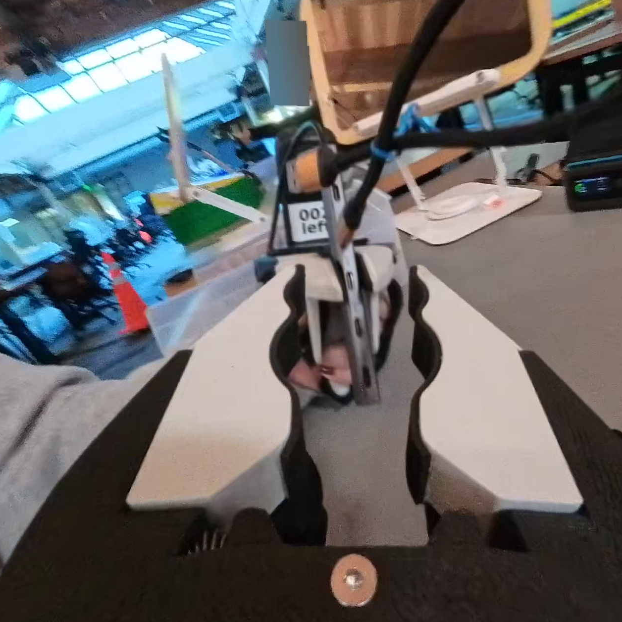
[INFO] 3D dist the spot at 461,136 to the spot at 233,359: 7.8 cm.
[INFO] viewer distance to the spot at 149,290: 463.0 cm.
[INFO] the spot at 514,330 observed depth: 29.6 cm.
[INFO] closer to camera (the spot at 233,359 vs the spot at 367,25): The spot at 233,359.
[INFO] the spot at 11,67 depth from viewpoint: 487.4 cm.
